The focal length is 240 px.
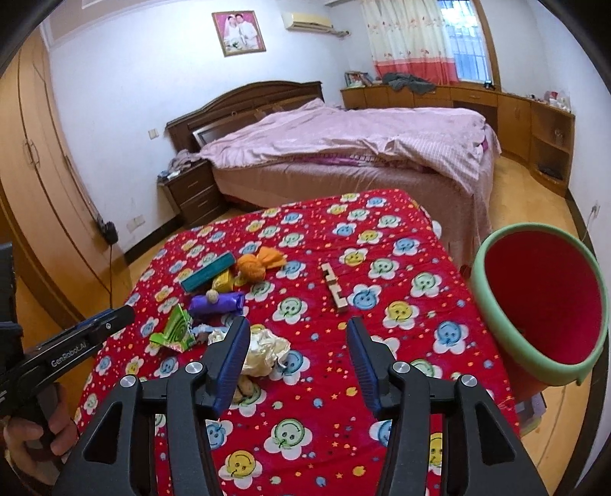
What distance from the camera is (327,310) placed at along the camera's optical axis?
25.6 cm

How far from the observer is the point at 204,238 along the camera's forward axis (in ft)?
1.568

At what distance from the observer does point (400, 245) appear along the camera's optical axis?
30.3 centimetres

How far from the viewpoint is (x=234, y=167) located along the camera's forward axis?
1.505m

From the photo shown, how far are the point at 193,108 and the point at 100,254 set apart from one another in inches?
62.47

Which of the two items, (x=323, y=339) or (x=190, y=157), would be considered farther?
(x=190, y=157)

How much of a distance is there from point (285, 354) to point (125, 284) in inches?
60.39

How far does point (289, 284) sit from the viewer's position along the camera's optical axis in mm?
304

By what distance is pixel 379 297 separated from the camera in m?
0.250

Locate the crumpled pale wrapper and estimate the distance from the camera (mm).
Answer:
(265, 349), 194 mm

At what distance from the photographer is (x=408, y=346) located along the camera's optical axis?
0.195 m

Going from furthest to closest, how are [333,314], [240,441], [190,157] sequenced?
1. [190,157]
2. [333,314]
3. [240,441]

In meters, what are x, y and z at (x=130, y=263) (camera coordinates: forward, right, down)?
(1.809, -1.593, 0.021)

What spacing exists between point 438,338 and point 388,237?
176mm

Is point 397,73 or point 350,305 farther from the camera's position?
point 397,73

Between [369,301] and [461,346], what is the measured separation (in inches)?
4.47

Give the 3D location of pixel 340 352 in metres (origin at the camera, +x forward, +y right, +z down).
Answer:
(0.212, 0.039, 0.087)

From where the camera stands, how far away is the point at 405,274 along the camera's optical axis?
264mm
